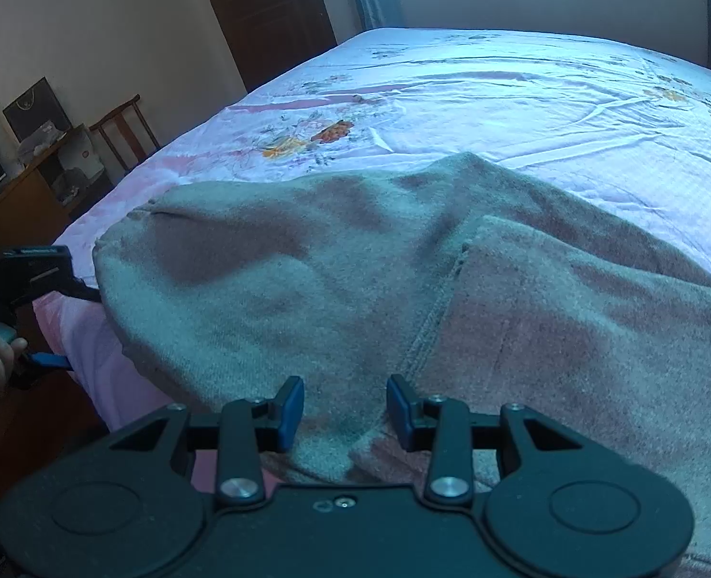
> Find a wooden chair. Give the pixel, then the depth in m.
(125, 125), 1.56 metres
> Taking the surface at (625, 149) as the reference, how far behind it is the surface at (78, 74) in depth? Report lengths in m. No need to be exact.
0.96 metres
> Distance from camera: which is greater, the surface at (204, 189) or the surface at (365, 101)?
the surface at (365, 101)
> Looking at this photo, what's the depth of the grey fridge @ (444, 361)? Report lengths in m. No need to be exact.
no grey fridge in this image
